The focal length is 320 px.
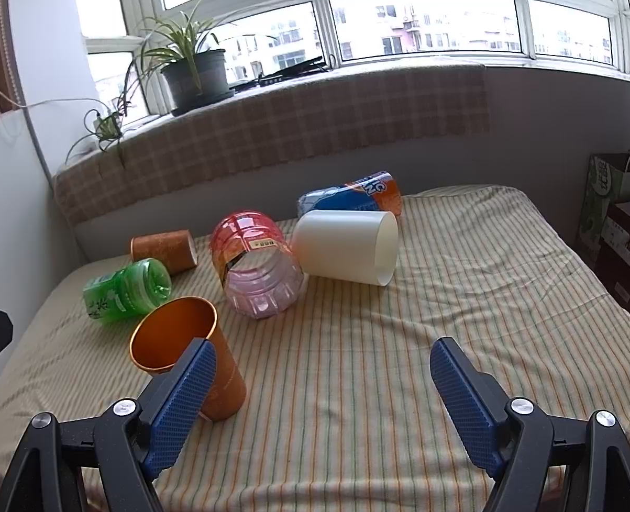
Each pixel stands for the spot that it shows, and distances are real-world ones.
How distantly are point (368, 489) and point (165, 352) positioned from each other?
0.601 ft

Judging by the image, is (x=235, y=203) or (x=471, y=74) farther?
(x=235, y=203)

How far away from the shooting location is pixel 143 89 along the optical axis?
1.059m

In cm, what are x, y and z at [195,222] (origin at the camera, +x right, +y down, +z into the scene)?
(-24.0, -6.6, 61.3)

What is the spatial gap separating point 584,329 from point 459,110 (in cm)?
42.6

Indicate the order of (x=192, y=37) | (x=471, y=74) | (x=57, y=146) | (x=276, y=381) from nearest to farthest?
1. (x=276, y=381)
2. (x=471, y=74)
3. (x=192, y=37)
4. (x=57, y=146)

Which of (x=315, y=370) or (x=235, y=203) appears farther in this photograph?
(x=235, y=203)

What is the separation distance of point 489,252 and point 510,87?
1.217 ft

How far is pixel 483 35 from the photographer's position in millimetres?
999

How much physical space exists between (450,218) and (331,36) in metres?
1.042

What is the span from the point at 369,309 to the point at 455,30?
1.325m

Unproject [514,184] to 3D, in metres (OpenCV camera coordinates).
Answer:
(0.406, -0.147, 0.558)

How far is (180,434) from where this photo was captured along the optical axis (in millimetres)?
76

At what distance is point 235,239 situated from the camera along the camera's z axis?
12.07 inches

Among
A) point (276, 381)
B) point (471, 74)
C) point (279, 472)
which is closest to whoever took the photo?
point (279, 472)

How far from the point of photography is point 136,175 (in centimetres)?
56.0

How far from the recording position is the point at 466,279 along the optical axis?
296mm

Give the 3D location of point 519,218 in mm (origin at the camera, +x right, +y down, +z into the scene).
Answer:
(268, -50, 360)

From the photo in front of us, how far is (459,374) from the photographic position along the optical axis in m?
0.083

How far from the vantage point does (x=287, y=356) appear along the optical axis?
0.275 meters

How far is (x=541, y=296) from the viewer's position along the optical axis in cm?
25.0

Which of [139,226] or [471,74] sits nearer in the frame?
[471,74]

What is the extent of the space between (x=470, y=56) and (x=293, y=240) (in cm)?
125.6
